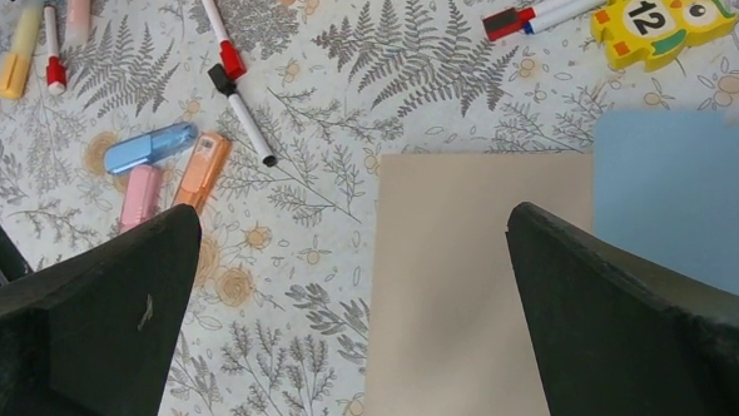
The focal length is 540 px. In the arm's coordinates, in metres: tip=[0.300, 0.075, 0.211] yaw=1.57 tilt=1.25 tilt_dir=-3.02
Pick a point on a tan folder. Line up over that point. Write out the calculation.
Tan folder: pixel (451, 371)
Spot straight below the gripper: (473, 287)
Offset right in the image ≈ -0.017 m
Offset up in the image ≈ -0.046 m
Image right, in the arm's axes = (cos(yaw), sin(yaw)) = (cos(1.57), sin(1.57)) = (0.001, 1.000)
Image up, in the arm's axes = (-sin(yaw), cos(yaw)) = (-1.000, 0.001)
Move = offset right · image right + offset up · image up = -0.017 · (0.001, 1.000) + (-0.046) · (-1.000, 0.001) = (0.046, -0.017) m
Target = tip + move = (0.300, 0.075) + (0.046, -0.017) = (0.346, 0.058) m
Length of the move = √(0.046² + (-0.017)²) = 0.049 m
Lined up already (within 0.02 m)? 0.049 ≥ 0.02, so no
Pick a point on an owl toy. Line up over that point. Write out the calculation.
Owl toy: pixel (661, 16)
Spot straight below the gripper: (473, 287)
Offset right in the image ≈ 0.127 m
Offset up in the image ≈ 0.152 m
Image right, in the arm's axes = (cos(yaw), sin(yaw)) = (cos(1.57), sin(1.57)) = (0.001, 1.000)
Image up, in the arm's axes = (-sin(yaw), cos(yaw)) = (-1.000, 0.001)
Move = offset right · image right + offset up · image up = 0.127 · (0.001, 1.000) + 0.152 · (-1.000, 0.001) = (-0.152, 0.127) m
Target = tip + move = (0.300, 0.075) + (-0.152, 0.127) = (0.148, 0.202) m
Length of the move = √((-0.152)² + 0.127²) = 0.198 m
Lined up already (within 0.02 m)? 0.198 ≥ 0.02, so no
